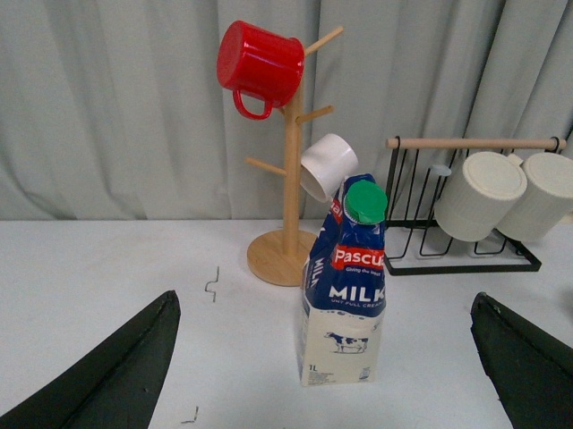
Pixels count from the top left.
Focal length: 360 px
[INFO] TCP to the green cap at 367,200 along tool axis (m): 0.152
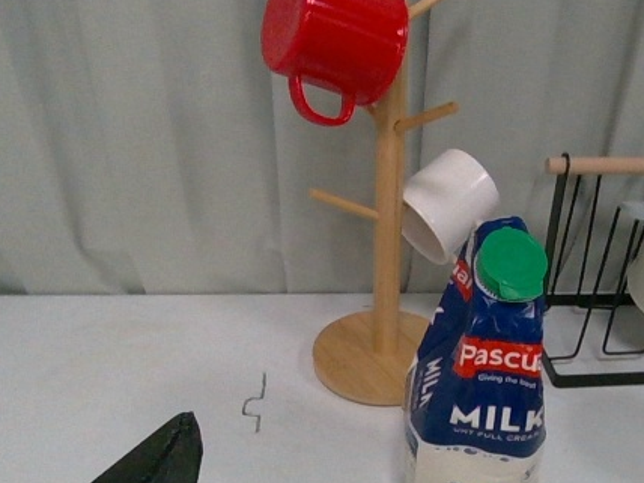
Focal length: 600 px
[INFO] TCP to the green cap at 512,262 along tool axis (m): 0.152
